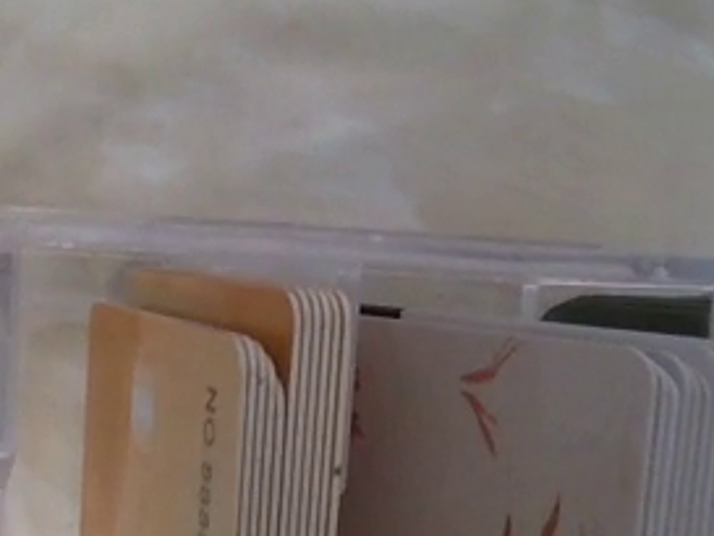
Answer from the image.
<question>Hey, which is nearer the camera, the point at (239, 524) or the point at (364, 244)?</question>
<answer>the point at (239, 524)</answer>
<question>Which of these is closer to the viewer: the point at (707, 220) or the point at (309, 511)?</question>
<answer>the point at (309, 511)</answer>
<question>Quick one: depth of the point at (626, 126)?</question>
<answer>15.3 cm</answer>
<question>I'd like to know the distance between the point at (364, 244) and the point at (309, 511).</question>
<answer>6.5 cm</answer>
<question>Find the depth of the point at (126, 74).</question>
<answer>14.3 cm</answer>
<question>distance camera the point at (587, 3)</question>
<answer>15.2 cm</answer>
